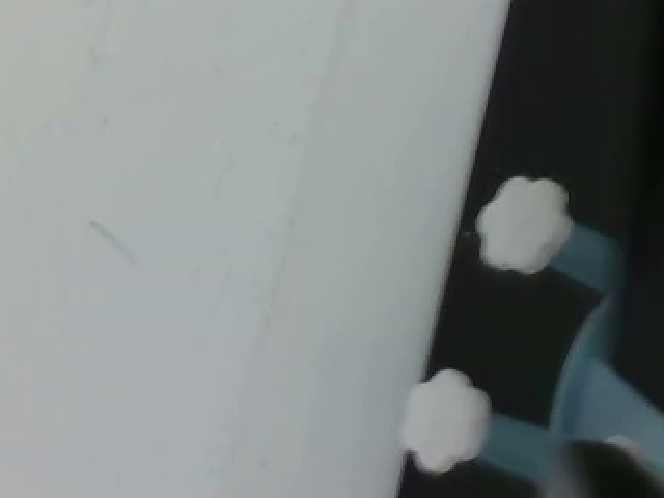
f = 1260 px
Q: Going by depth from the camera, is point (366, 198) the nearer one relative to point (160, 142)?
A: No.
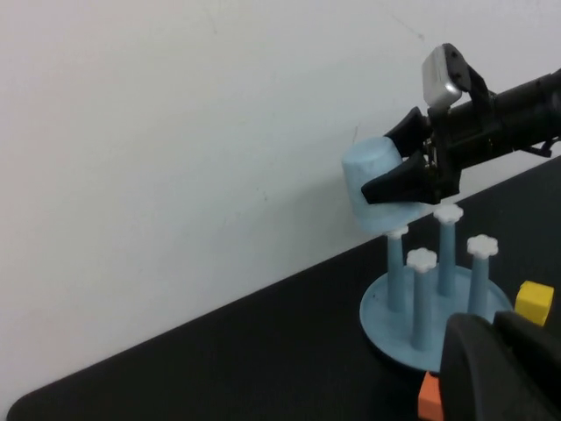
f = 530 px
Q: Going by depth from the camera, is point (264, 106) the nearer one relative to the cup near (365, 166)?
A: No.
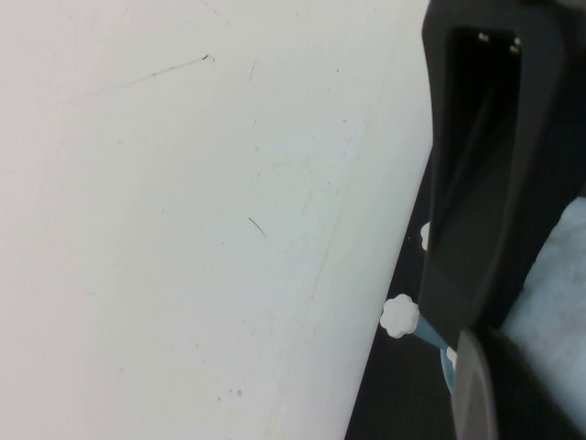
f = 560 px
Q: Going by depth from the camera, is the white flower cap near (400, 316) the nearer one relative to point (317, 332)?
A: Yes.
